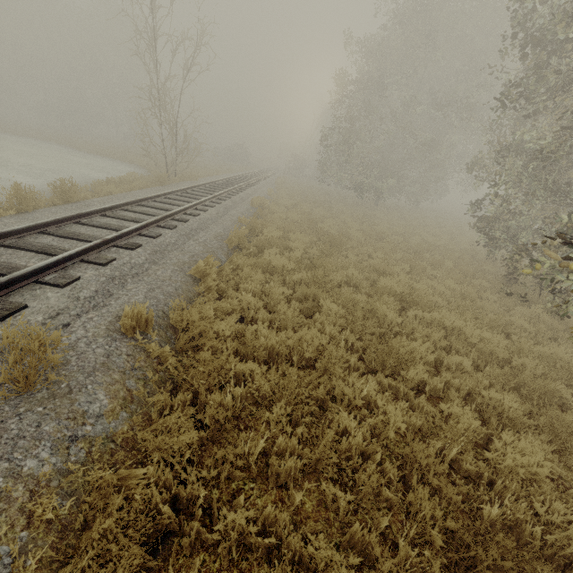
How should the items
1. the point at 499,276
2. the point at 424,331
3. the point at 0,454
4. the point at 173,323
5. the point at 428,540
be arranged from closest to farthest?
the point at 0,454
the point at 428,540
the point at 173,323
the point at 424,331
the point at 499,276

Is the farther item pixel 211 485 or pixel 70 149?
pixel 70 149

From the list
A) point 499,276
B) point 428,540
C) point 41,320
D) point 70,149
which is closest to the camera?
point 428,540

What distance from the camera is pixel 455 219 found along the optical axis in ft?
88.7

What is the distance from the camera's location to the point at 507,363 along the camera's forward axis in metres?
5.69

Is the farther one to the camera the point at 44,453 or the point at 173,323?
the point at 173,323

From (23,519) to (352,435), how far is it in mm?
2929

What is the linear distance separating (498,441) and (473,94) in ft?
69.7

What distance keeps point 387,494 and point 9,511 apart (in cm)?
323

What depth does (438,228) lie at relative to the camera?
1886 cm

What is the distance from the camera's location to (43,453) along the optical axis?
2484 mm

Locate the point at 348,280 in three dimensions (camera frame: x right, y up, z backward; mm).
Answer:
(1821, 170, -8383)

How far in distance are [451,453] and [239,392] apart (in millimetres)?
2756

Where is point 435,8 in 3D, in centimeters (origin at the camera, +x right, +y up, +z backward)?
(935, 1744, -1797)

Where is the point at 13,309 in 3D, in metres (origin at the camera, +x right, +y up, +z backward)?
(-3.49, -0.29, -3.67)

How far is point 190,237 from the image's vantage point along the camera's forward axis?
26.6ft

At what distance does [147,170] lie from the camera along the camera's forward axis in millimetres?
23375

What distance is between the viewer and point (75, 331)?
3805 millimetres

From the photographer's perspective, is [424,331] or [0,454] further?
[424,331]

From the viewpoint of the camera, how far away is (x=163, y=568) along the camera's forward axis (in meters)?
2.31
